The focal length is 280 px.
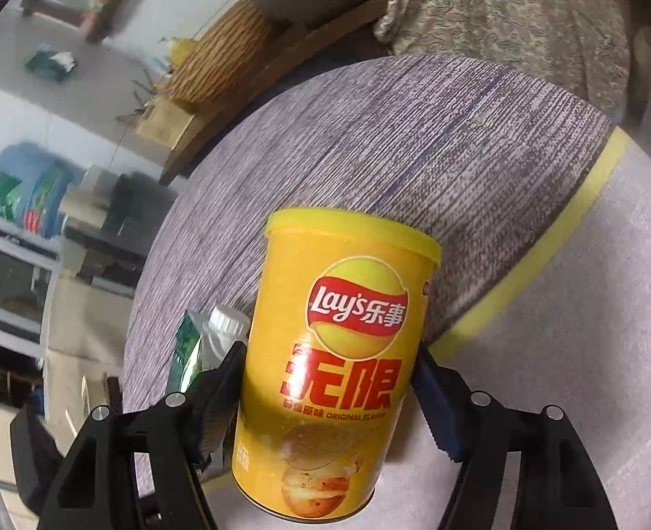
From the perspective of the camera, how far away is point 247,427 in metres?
0.085

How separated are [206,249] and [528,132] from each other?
0.317m

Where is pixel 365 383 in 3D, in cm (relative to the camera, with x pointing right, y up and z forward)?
(1.2, -3.6, 8.0)

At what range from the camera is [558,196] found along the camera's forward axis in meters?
0.100

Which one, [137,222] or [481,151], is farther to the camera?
[137,222]

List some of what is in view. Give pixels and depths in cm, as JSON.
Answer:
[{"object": "carton", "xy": [186, 345], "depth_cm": 16.5}]

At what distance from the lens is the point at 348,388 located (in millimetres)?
78

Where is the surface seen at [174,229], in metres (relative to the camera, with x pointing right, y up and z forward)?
(-0.240, 0.057, 0.398)

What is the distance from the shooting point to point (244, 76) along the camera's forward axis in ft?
1.606

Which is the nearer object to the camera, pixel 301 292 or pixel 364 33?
pixel 301 292

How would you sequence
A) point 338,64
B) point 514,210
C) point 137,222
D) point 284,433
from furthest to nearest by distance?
point 137,222
point 338,64
point 514,210
point 284,433

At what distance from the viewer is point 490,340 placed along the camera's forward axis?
107 mm

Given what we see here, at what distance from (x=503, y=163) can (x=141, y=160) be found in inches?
36.59

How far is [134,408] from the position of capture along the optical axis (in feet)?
1.194

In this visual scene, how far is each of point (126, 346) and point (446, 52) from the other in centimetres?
84.4

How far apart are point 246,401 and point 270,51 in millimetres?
616

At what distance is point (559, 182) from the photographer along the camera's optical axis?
0.100m

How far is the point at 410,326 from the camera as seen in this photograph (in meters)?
0.088
